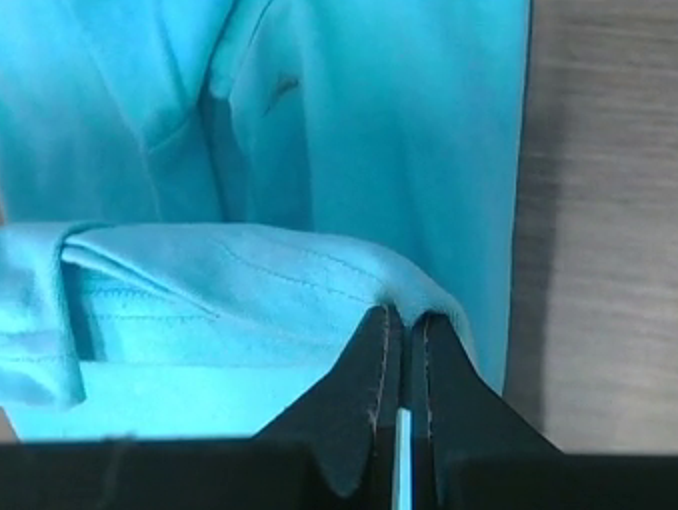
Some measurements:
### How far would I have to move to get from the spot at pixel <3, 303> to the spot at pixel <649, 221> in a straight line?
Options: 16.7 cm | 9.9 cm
16.7 cm

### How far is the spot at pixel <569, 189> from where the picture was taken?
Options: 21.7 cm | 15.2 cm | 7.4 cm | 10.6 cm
21.7 cm

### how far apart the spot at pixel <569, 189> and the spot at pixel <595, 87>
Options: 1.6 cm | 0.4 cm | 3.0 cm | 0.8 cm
3.0 cm

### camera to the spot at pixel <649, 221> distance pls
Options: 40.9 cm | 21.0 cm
21.0 cm

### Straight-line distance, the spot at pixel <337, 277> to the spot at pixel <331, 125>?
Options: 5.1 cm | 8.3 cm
8.3 cm

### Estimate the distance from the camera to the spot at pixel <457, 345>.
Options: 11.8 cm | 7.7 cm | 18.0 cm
11.8 cm

